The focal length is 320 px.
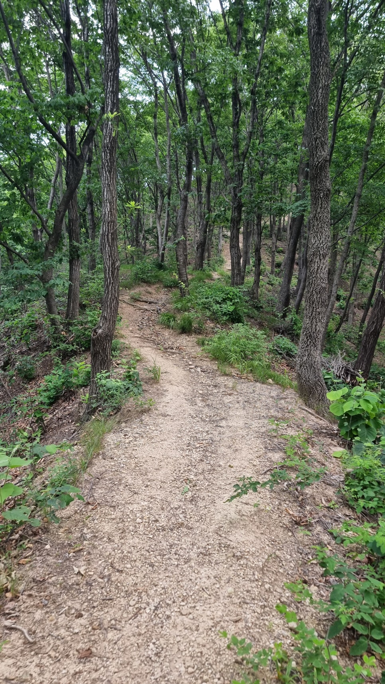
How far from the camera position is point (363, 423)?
3762mm

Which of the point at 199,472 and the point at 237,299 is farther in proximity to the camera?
the point at 237,299

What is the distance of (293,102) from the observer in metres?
9.70

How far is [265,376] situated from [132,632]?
5.10 m

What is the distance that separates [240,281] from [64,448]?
9288 millimetres

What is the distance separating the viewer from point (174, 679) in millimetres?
1893

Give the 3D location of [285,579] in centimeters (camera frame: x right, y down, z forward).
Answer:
(72, 184, 248)

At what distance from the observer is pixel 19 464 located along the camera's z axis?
90.5 inches

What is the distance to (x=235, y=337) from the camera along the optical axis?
26.1 ft

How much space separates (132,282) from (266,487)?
10.7 m

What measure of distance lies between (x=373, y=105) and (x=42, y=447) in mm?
12991

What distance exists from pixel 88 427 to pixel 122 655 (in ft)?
9.85

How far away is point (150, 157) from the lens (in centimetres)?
1500

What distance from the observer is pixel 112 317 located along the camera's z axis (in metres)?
5.29

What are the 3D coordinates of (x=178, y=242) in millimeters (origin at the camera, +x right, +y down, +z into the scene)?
(-471, -3325, 10664)

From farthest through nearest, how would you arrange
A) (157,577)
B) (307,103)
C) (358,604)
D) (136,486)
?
(307,103)
(136,486)
(157,577)
(358,604)

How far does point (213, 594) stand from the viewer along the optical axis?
2.40 meters

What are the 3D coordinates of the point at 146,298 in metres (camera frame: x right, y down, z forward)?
(-1.65, -1.57, 11.59)

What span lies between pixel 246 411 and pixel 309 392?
4.23 feet

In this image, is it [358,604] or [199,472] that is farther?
[199,472]

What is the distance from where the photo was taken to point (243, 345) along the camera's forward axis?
25.2ft

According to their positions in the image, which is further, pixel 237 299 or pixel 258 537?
pixel 237 299

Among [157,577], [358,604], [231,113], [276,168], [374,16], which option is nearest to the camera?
[358,604]
